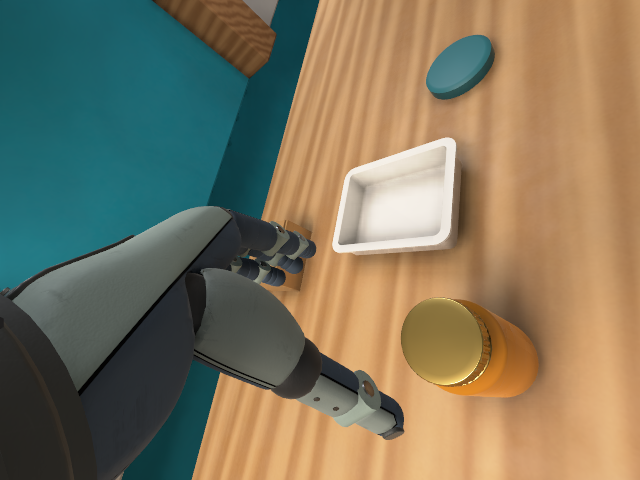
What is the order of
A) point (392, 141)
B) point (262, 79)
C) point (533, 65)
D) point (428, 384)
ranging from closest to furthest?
point (428, 384), point (533, 65), point (392, 141), point (262, 79)

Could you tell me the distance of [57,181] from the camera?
0.914m

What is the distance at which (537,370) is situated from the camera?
0.294 meters

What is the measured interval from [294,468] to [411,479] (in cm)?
20.3

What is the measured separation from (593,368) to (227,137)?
4.503ft

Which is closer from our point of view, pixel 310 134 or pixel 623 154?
pixel 623 154

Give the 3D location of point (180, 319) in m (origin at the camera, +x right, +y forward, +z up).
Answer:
(-0.031, 0.066, -0.018)

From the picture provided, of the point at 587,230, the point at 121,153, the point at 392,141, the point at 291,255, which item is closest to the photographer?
the point at 291,255

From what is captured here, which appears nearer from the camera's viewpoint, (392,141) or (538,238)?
(538,238)

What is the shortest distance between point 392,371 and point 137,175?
107.8cm

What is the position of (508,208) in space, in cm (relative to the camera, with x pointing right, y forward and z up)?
(23.6, 37.5, 3.9)

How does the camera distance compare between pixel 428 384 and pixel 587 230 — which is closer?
pixel 587 230

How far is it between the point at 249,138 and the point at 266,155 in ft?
0.422

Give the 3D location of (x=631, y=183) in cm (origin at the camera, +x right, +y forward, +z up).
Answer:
(31.2, 30.0, 5.7)

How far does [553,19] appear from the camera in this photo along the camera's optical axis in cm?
42.1

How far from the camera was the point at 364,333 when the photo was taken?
46.0 cm

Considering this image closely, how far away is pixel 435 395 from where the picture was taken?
0.359 m

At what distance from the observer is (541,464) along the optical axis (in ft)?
0.903

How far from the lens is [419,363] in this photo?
0.244 metres

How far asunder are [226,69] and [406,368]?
1.457 metres

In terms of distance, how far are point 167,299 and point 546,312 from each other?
37.0cm

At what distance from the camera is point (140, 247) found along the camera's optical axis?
0.074m

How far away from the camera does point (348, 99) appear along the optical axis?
28.57 inches
